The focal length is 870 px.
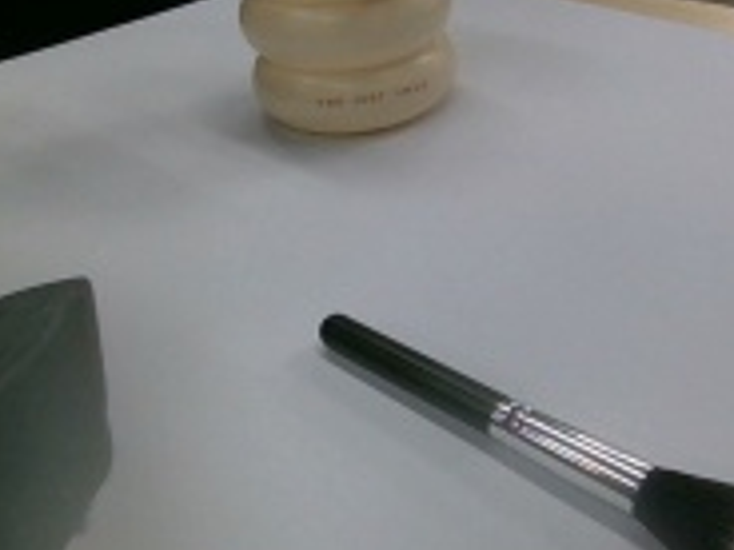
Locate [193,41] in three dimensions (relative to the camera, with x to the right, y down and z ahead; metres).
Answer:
(-0.112, -0.154, 0.576)

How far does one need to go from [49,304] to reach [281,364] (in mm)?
204

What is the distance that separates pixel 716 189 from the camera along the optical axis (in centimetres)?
32.9

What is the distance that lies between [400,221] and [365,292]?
0.05m

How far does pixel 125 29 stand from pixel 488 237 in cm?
40.1

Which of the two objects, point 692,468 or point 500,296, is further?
point 500,296

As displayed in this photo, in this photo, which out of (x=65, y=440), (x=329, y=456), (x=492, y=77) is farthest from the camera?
(x=492, y=77)

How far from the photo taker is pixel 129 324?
1.017ft

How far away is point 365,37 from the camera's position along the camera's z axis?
15.07 inches

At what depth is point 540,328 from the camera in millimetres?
274

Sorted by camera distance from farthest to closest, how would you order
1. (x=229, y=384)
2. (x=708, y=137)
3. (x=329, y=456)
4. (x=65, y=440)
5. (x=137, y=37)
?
(x=137, y=37)
(x=708, y=137)
(x=229, y=384)
(x=329, y=456)
(x=65, y=440)

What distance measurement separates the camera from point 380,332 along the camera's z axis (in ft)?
0.94

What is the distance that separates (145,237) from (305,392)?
0.424 feet

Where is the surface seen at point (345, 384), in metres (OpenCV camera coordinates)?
(-0.006, 0.033, 0.267)

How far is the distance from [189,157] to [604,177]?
0.20m

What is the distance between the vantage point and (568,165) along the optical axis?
0.36 m

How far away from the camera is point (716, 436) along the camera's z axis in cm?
22.4

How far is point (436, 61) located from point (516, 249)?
0.446ft

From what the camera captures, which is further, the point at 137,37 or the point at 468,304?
the point at 137,37

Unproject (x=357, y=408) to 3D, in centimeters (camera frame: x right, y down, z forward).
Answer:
(-0.2, 3.9, 25.7)

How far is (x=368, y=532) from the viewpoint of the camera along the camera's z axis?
8.60 inches

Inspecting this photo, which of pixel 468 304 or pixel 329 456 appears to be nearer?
pixel 329 456

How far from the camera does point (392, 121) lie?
0.41 metres
